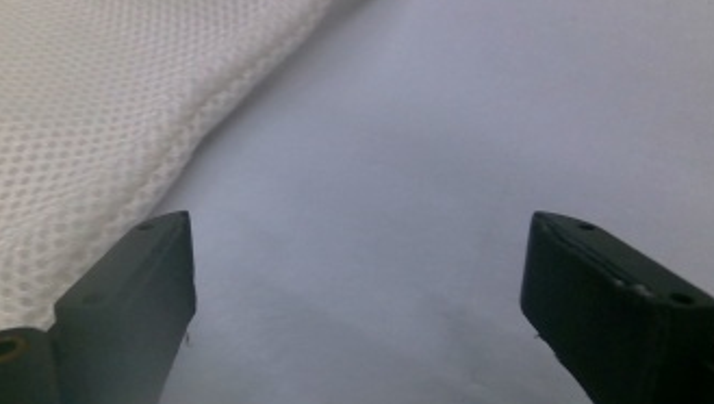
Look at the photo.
the spot at pixel (543, 381) depth (from camera): 12.1 cm
the spot at pixel (79, 31) depth (from camera): 17.5 cm
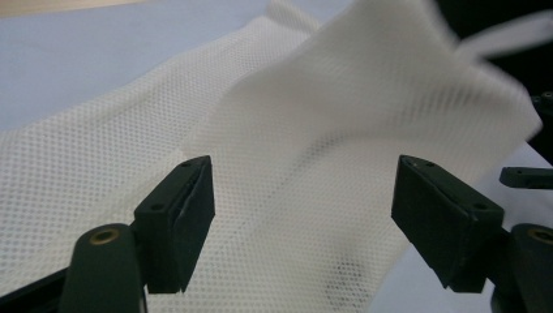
the spot at pixel (118, 104) depth (from camera): 23.4 cm
the spot at pixel (187, 90) depth (from camera): 26.5 cm
